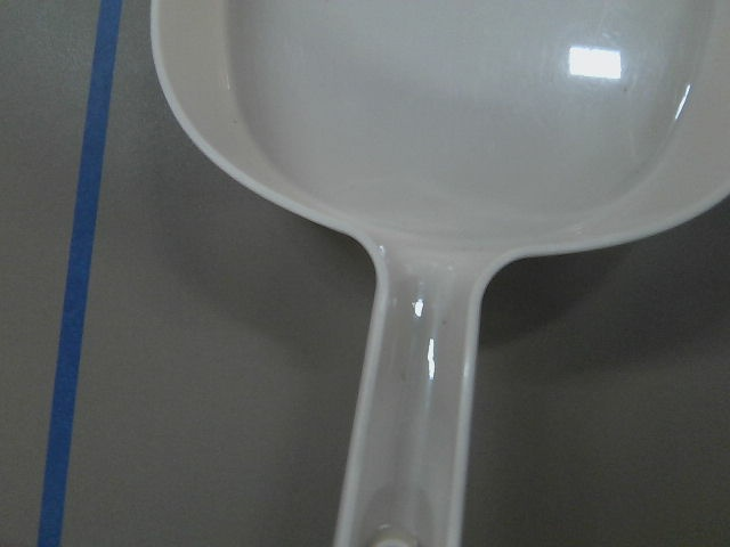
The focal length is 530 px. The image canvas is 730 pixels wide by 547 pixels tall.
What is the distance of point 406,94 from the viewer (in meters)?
0.22

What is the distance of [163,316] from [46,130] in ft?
0.32

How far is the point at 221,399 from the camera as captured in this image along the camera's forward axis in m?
0.22

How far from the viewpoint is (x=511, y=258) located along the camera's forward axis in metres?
0.15

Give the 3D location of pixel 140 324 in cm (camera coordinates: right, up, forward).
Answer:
(-9.4, -2.0, 22.3)

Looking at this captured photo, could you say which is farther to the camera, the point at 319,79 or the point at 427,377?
the point at 319,79

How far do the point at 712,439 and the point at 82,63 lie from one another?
30.5 cm

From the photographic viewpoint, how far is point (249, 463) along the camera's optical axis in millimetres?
216

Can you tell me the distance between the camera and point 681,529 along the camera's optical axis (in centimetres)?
20.4

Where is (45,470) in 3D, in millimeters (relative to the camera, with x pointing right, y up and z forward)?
(-134, -81, 220)

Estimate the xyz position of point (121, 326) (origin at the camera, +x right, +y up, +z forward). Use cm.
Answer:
(-10.3, -2.1, 22.3)

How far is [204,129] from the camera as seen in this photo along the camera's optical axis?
176mm

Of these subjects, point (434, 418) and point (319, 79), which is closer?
point (434, 418)

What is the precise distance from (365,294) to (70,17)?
7.15 inches

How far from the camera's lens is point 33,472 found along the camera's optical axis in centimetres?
22.0

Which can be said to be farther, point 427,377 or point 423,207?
point 423,207

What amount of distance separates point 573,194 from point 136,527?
22.4cm

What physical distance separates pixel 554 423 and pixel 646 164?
0.362 feet

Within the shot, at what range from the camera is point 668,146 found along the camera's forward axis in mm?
212

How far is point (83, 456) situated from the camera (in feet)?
0.72

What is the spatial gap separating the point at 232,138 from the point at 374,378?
0.12 m
